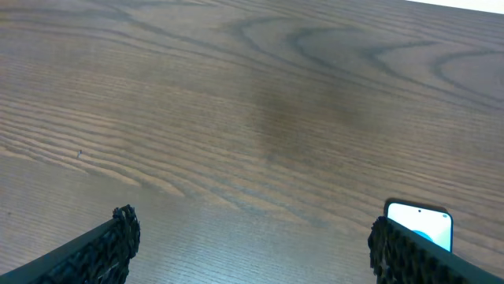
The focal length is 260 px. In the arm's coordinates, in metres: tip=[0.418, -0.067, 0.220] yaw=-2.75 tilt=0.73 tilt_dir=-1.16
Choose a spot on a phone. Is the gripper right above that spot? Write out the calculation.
Phone: at (428, 219)
Spot straight below the gripper: (255, 220)
Gap right in the image ~ 0.202 m
Gap up in the image ~ 0.001 m
Image right, in the arm's axes = (cos(yaw), sin(yaw)) = (cos(-2.75), sin(-2.75)) = (-0.924, -0.382)
Image up, in the arm's axes = (-sin(yaw), cos(yaw)) = (0.382, -0.924)
Move = gap right * image right + gap up * image up = 0.202 * (-0.924, -0.382) + 0.001 * (0.382, -0.924) = (-0.186, -0.078) m
New position = tip + move = (0.418, -0.067) + (-0.186, -0.078) = (0.232, -0.145) m
Distance to move = sqrt((-0.186)**2 + (-0.078)**2) = 0.202 m
Lined up (within 0.02 m)? 0.202 >= 0.02, so no
